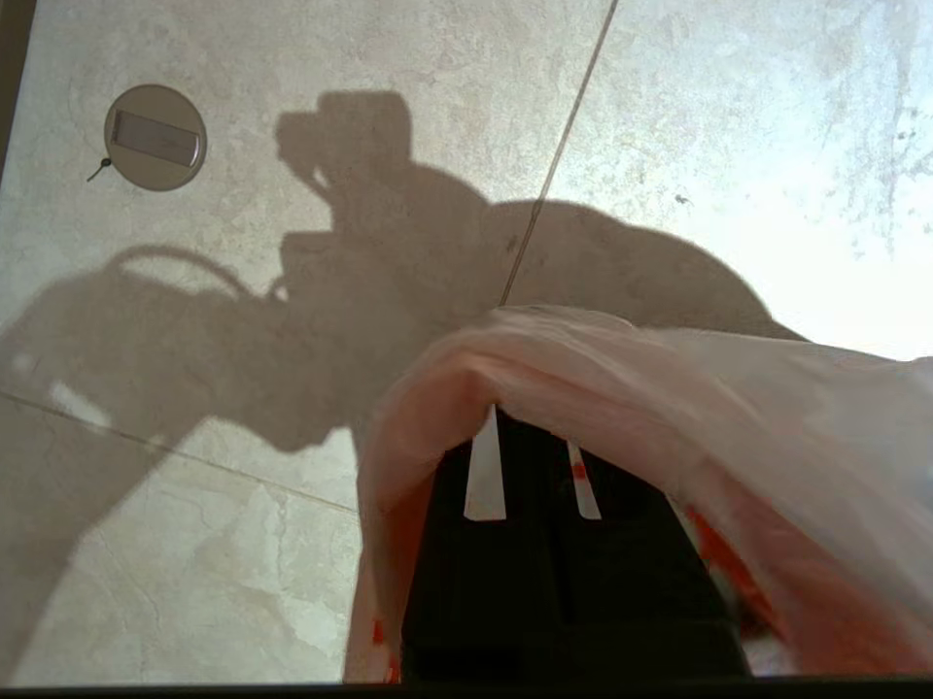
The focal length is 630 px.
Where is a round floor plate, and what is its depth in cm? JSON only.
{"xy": [155, 129], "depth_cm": 37.1}
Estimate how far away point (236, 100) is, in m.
0.368
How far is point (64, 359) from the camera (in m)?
0.399
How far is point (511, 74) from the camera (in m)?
0.360
